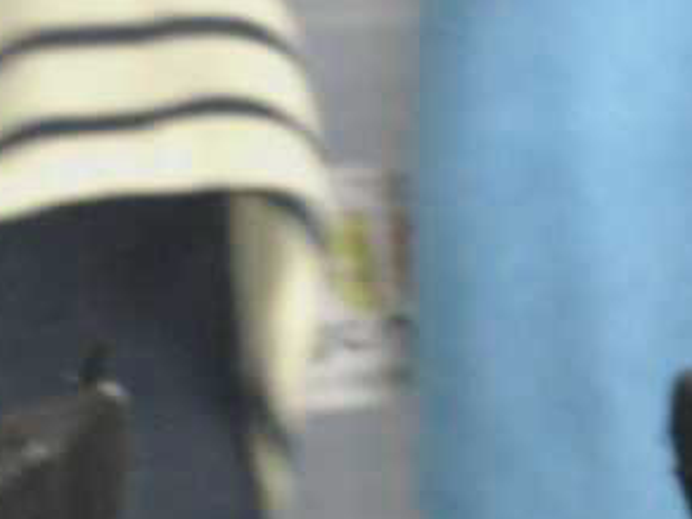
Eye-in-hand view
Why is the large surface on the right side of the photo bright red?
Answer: It isn't red; the large surface on the right is light blue.
Report the depth value at the cloth seen at (x=610, y=261). [centimeters] Leave out the unit.
Answer: 28.1
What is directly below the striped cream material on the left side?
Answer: a dark navy area
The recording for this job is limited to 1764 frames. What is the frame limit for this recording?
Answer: 1764 frames
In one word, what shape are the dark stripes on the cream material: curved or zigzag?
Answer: Curved
